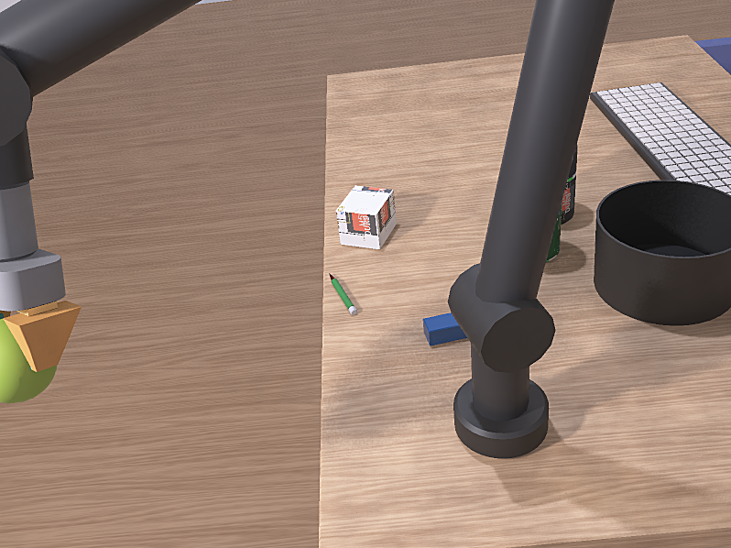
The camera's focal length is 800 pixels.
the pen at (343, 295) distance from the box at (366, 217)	126 millimeters.
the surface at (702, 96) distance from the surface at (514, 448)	891 millimeters.
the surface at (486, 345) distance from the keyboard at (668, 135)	719 millimeters.
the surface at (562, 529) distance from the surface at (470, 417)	134 millimeters.
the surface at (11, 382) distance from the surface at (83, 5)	269 millimeters.
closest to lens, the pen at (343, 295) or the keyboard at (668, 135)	The pen.
